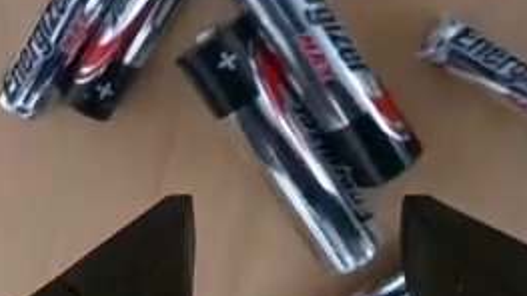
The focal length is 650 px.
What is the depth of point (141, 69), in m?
0.120
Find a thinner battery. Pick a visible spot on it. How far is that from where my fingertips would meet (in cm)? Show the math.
Where the fingertips would meet: at (310, 228), depth ~ 11.0 cm
Thinner battery: at (233, 69), depth ~ 10.9 cm
Ahead = object depth - fingertip depth = 10.9 - 11.0 = -0.1 cm
Right of the fingertips ~ -1.3 cm
Down from the fingertips ~ -2.7 cm
Distance = sqrt(ahead**2 + right**2 + down**2) = sqrt((-0.1)**2 + (-1.3)**2 + (-2.7)**2) = 3.0 cm
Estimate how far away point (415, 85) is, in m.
0.119
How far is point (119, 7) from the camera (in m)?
0.111
